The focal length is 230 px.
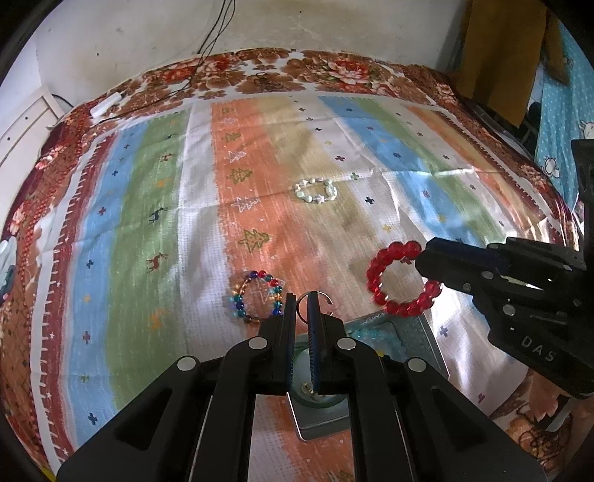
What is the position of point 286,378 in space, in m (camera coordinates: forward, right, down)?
(0.066, -0.005, 0.044)

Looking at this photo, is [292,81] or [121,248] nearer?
[121,248]

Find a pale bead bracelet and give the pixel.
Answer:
(315, 191)

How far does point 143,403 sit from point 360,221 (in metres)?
0.33

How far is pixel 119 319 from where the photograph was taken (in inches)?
8.20

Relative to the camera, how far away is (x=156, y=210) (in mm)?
304

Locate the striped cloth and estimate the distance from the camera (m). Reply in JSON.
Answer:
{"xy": [148, 222], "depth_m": 0.292}

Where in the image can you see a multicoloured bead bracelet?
[256,297]

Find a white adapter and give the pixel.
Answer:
(107, 104)

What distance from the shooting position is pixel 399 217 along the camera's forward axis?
343mm

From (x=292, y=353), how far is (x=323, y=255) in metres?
0.22

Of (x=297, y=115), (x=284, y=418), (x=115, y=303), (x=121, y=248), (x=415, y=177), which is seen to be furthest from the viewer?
(x=297, y=115)

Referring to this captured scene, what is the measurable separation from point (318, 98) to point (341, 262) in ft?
1.78

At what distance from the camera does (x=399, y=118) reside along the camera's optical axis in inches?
23.01

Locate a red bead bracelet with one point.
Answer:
[375,276]

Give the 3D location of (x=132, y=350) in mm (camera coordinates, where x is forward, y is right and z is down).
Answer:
(190, -195, 122)

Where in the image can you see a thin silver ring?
(298,303)

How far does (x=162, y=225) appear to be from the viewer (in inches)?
11.45

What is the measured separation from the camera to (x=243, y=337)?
0.23 m

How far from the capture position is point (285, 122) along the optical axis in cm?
47.5

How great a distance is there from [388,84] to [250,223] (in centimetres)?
89.9

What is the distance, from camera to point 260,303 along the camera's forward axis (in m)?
0.25

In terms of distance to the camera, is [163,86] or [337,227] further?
[163,86]
